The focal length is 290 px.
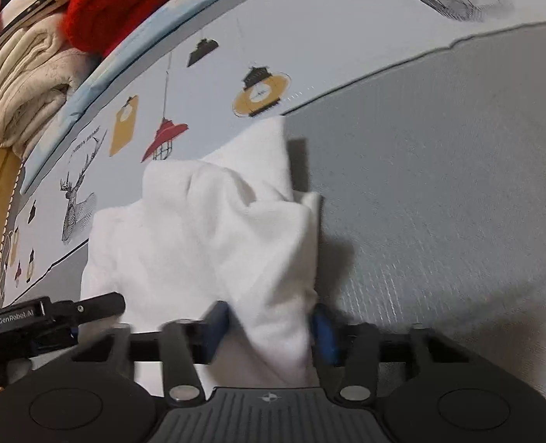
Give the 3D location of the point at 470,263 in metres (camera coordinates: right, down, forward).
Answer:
(0.118, 0.023, 0.144)

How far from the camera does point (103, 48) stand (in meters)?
0.621

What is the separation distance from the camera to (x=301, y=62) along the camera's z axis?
0.267 m

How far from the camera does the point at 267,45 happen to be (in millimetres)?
305

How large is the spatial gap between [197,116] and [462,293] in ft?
1.030

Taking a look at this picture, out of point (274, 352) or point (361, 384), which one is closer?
point (361, 384)

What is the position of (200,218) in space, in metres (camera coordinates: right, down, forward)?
(-0.042, -0.002, 0.165)

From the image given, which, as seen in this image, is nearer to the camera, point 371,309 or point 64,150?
point 371,309

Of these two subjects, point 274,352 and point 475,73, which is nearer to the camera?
point 274,352

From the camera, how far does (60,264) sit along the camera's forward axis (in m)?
0.394

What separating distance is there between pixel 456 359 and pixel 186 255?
0.156 meters

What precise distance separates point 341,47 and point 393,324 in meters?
0.254

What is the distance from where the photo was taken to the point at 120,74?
0.541 m

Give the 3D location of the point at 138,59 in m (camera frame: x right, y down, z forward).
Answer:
(-0.295, -0.365, 0.521)

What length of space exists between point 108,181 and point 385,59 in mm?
391

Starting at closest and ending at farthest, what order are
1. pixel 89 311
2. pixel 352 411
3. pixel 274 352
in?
pixel 352 411, pixel 274 352, pixel 89 311

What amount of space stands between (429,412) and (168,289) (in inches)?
6.77

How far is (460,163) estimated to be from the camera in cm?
16.4

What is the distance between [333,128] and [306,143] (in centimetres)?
2.5

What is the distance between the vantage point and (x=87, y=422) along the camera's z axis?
0.125 feet

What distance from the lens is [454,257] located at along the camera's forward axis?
150mm

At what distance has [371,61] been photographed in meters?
0.226

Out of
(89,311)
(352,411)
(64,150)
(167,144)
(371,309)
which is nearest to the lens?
(352,411)
